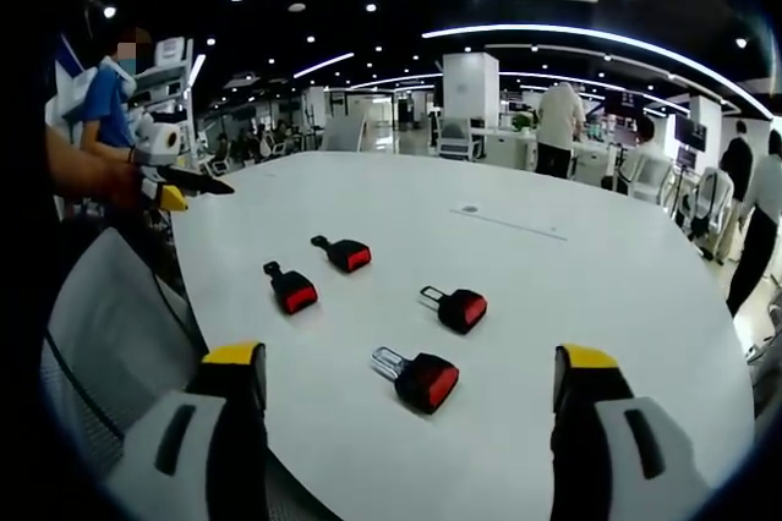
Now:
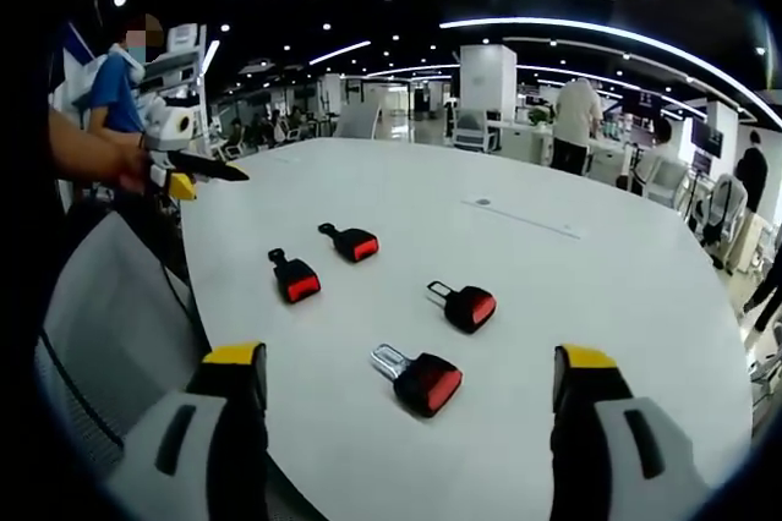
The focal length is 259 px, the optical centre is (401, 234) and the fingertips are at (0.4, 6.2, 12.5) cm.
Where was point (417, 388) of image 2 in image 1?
[416, 387]
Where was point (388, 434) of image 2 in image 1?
[391, 432]
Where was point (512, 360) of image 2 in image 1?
[506, 357]
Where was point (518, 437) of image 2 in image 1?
[517, 430]
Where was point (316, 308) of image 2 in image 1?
[314, 318]
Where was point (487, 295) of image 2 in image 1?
[478, 297]
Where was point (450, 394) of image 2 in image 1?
[449, 391]
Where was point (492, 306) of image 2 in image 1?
[483, 307]
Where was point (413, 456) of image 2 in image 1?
[416, 452]
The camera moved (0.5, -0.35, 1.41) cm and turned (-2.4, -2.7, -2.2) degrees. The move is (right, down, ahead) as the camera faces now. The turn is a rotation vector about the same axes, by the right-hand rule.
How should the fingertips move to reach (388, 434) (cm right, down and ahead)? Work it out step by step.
In image 1: (391, 432)
Lens distortion: too large to triangulate
Depth by eye ≈ 17.0 cm
Right of the camera ≈ -1.1 cm
Down from the camera ≈ 16.8 cm
Offset = (right, down, depth) - fingertips = (-1.1, 16.8, 17.0) - (0.4, 6.2, 12.5) = (-1.5, 10.6, 4.5) cm
Between the fingers? no
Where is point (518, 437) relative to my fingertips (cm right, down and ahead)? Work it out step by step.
In image 1: (517, 430)
Lens distortion: too large to triangulate
Depth by eye ≈ 15.4 cm
Right of the camera ≈ 10.0 cm
Down from the camera ≈ 17.4 cm
Offset = (right, down, depth) - fingertips = (10.0, 17.4, 15.4) - (0.4, 6.2, 12.5) = (9.6, 11.2, 2.9) cm
Between the fingers? no
